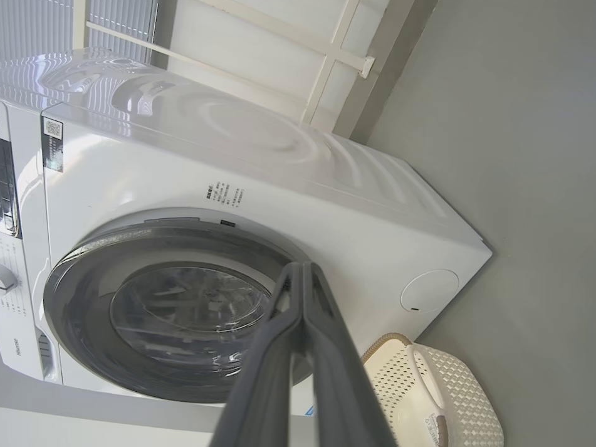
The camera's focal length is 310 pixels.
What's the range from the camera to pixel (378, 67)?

Pixel (378, 67) sits 101.1 cm from the camera.

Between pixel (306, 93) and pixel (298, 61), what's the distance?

Pixel (306, 93) and pixel (298, 61) sit about 10.6 cm from each other.

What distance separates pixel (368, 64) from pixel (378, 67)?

The straight-line distance between pixel (368, 64) and pixel (378, 67) is 4.9 cm.

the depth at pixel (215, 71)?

The distance between the lens and pixel (215, 71) is 100.5 cm.

